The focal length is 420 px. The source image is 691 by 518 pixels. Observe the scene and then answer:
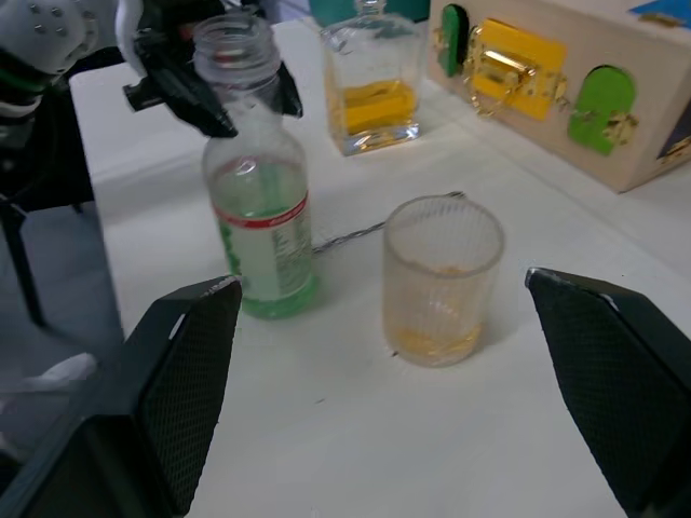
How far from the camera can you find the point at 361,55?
39.8 centimetres

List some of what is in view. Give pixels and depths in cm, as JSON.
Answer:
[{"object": "long spoon", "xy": [367, 230], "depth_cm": 37.1}]

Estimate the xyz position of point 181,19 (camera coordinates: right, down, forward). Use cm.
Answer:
(-9.8, -14.0, 25.1)

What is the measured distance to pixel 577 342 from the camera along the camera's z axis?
8.3 cm

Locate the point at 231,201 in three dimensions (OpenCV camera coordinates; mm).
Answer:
(-66, -31, 245)

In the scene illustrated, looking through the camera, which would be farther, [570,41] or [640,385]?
[570,41]

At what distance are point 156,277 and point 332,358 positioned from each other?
161 mm

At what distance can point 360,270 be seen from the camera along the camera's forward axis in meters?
0.34

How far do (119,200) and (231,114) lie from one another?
0.776 ft

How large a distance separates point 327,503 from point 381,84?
35.8cm

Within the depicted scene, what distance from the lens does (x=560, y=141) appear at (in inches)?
16.40

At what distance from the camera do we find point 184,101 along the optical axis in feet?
0.79

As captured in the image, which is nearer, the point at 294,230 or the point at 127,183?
the point at 294,230

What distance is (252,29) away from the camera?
0.22 m

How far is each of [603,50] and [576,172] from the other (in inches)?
4.30

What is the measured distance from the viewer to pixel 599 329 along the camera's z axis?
7.5 centimetres

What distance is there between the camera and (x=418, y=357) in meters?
0.27

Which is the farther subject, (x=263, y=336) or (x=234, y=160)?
(x=263, y=336)
